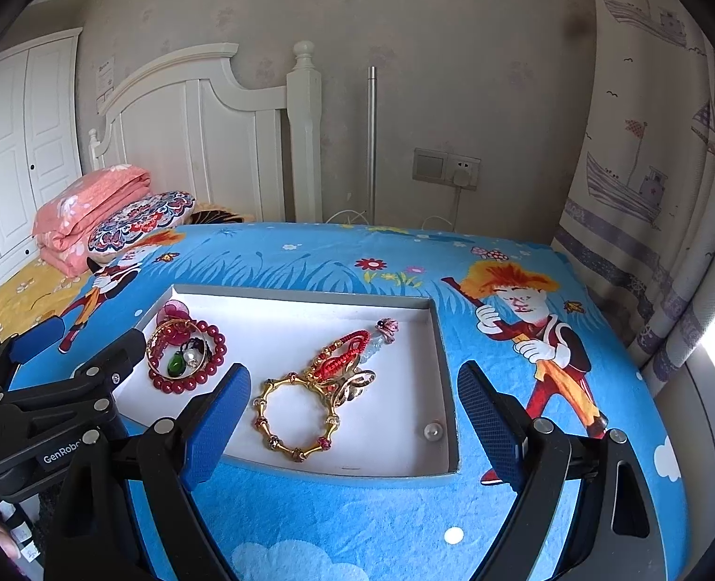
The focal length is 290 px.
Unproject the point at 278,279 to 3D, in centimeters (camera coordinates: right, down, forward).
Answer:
(-10.1, -1.4, 36.0)

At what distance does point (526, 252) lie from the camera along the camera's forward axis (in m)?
0.448

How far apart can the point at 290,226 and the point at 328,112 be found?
17.58 inches

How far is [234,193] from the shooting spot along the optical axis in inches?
35.18

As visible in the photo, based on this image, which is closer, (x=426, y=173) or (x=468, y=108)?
(x=468, y=108)

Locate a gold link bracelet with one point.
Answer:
(278,441)

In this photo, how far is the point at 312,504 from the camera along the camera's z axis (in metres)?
0.150

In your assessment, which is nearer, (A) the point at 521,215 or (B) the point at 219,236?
(B) the point at 219,236

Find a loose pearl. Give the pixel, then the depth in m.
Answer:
(433, 430), 0.191 m

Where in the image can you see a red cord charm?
(349, 352)

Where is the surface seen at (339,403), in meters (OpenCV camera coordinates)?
(-0.014, 0.087, 0.211)

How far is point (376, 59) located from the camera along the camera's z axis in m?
0.584

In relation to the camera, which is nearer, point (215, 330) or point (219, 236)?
point (215, 330)

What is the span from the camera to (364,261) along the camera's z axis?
15.75 inches

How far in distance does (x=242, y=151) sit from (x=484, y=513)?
3.260 feet

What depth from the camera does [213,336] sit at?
0.252 m

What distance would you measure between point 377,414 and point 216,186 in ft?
3.231

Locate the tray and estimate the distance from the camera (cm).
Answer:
(404,387), 22.7 cm

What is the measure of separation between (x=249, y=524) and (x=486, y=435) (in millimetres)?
162

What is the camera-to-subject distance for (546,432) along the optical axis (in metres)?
0.061

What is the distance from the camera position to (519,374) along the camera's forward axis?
236mm

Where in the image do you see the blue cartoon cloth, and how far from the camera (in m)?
(353, 521), 0.141 m
